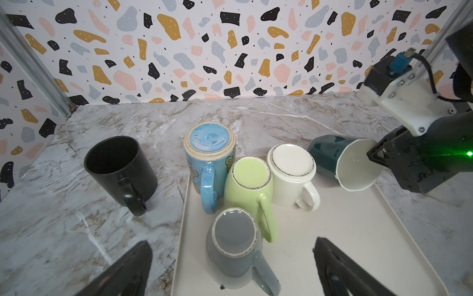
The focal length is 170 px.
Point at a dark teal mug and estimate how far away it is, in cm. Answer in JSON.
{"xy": [337, 152], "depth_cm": 28.3}
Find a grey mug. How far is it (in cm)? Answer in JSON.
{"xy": [237, 264], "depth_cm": 17.8}
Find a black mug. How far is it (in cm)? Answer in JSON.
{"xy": [115, 161], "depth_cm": 30.9}
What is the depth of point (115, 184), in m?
0.256
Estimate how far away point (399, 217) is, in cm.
30.6
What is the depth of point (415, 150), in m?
0.189
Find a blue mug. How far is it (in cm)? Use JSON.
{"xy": [209, 140], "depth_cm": 25.6}
